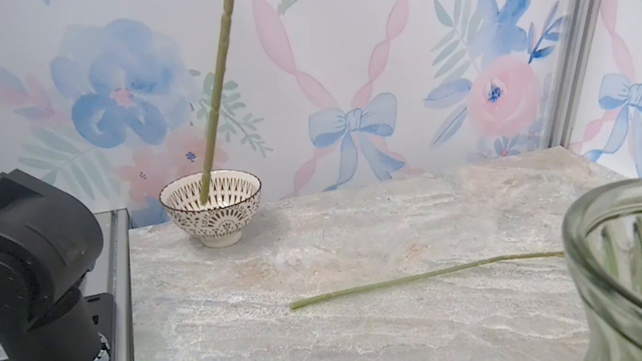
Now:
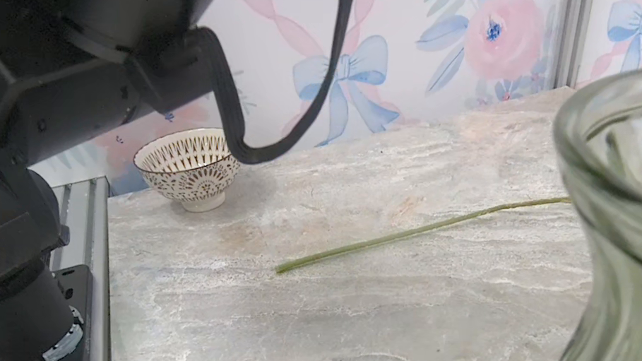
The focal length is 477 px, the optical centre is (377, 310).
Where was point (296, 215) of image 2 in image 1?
[308, 256]
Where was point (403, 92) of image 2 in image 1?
[410, 144]
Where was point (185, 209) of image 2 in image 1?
[203, 244]
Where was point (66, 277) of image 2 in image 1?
[92, 304]
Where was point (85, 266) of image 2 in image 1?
[109, 294]
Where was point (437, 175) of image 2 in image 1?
[441, 224]
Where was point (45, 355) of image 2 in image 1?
out of view
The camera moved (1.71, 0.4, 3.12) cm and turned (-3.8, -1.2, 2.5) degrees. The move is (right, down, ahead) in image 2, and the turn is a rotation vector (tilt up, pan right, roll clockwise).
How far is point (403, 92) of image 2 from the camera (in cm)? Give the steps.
Match in image 1: (410, 144)
Lens distortion: small, but non-square pixels can throw off triangulation
Depth by eye: about 72.1 cm
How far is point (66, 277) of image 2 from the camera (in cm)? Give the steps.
Match in image 1: (92, 304)
Lens distortion: small
With the camera's turn undone = (92, 304) rotated by (3.8, 1.2, -2.5) degrees = (104, 285)
Disparity in x = 104 - 66 = 38 px
Pixels from centre = 104 - 377 = -273 px
Depth = (focal length * move right - pixels from centre * move ahead) / disparity = (477 * 1.71 - (-273) * 3.12) / 38 = (815.67 - (-851.76)) / 38 = 1667.43 / 38 = 43.9 cm
